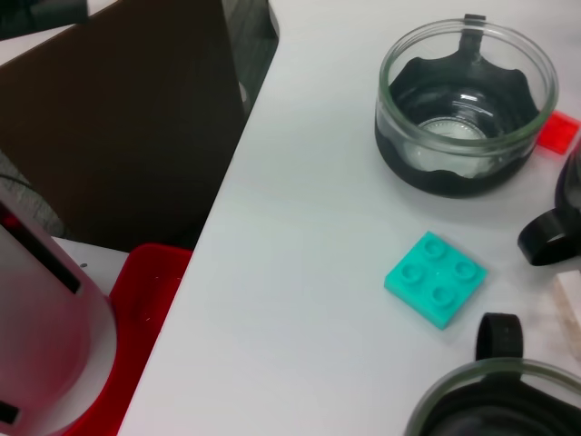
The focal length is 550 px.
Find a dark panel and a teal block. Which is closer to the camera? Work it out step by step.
Dark panel: pixel (128, 119), depth ≈ 83.2 cm
Teal block: pixel (436, 277), depth ≈ 23.3 cm
Comparison: 23.3 < 83.2
Closer to the camera: teal block
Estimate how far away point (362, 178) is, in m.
0.270
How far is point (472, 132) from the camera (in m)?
0.278
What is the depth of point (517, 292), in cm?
23.3
